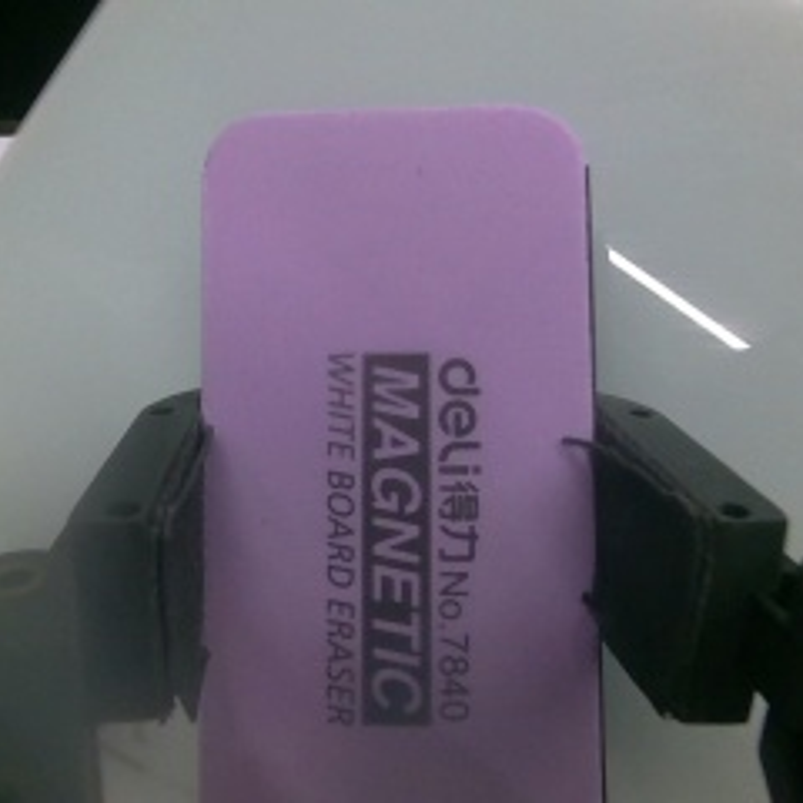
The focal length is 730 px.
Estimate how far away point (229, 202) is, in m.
0.093
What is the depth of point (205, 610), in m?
0.089
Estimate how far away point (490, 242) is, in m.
0.088
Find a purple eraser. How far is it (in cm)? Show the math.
Pixel: (403, 640)
Edge pixels: (212, 455), (583, 455)
Apparent span = 583 - 212 = 371 px
True span ≈ 4.5 cm
Depth = focal length · true span / apparent span = 730 · 4.5 / 371 = 8.9 cm
